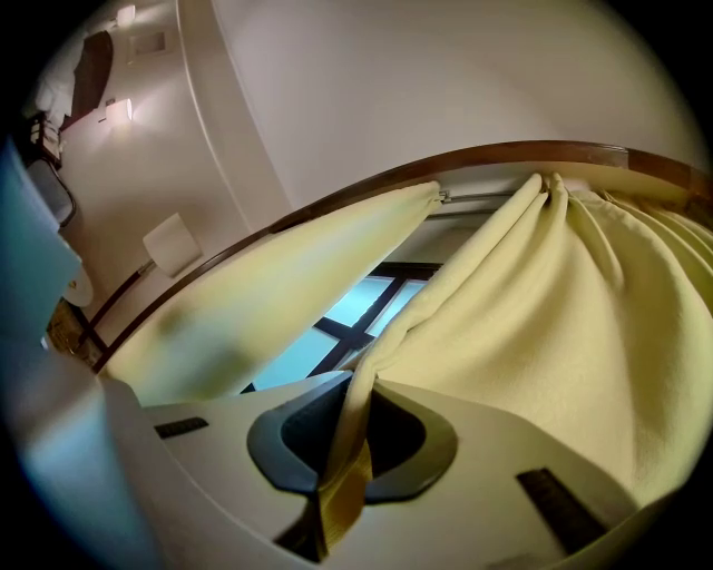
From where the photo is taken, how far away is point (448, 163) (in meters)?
0.482

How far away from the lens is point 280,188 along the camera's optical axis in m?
1.857

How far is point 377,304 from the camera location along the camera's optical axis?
1.407 ft

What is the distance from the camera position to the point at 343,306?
0.477m

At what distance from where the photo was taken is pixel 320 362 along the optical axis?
0.350m

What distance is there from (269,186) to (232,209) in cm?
54.0

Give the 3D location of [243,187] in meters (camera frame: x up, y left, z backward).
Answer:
(1.121, 1.321, -1.549)

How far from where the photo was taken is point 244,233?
1653 millimetres

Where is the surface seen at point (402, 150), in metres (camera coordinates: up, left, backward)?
(0.625, -0.205, -0.647)

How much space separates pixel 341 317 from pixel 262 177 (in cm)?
217.6

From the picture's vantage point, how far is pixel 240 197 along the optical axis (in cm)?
154.9

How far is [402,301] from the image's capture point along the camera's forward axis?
0.404 m

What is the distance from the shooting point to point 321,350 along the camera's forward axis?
37.8 centimetres

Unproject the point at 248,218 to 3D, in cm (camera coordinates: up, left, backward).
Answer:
(76.5, 126.1, -166.3)
